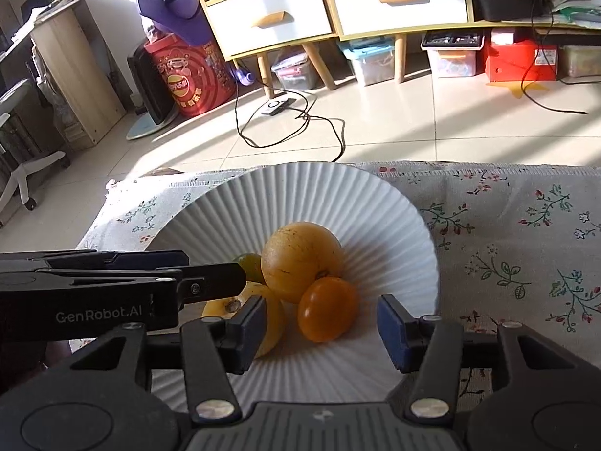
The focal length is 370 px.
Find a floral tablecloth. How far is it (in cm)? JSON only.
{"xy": [569, 248], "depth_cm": 20.2}
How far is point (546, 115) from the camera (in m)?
0.780
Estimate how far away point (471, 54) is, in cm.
92.3
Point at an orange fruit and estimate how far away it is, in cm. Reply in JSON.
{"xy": [327, 309], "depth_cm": 18.6}
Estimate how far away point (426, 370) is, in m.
0.070
